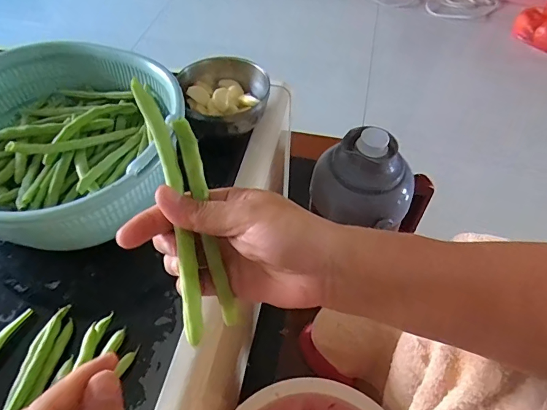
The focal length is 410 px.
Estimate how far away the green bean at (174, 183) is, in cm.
26.0
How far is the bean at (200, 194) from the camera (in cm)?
27.7
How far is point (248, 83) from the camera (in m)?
0.534
